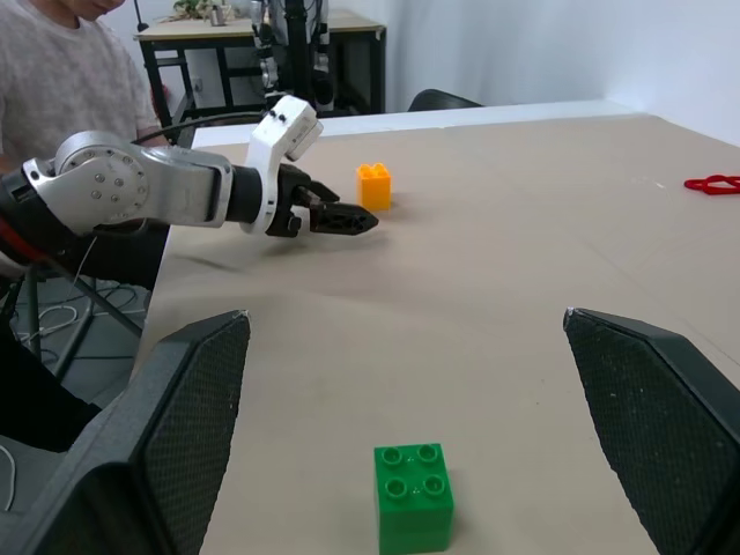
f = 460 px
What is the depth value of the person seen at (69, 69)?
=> 0.923m
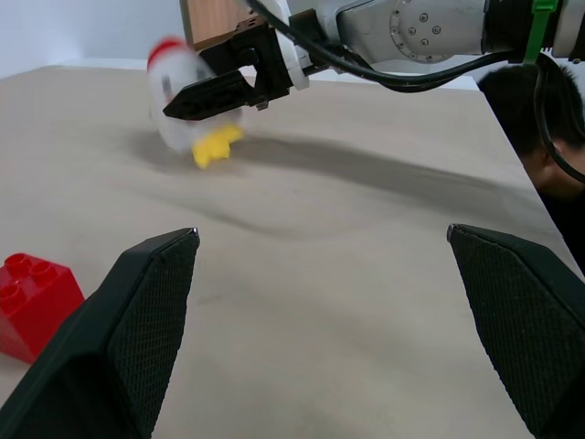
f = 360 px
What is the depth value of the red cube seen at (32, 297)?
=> 0.152m
